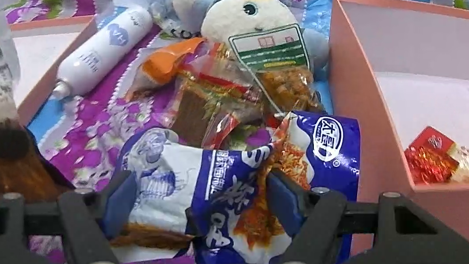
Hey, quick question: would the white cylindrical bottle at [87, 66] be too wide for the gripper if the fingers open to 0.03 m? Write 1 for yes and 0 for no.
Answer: 1
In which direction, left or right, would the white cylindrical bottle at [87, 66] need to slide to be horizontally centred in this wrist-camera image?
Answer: right
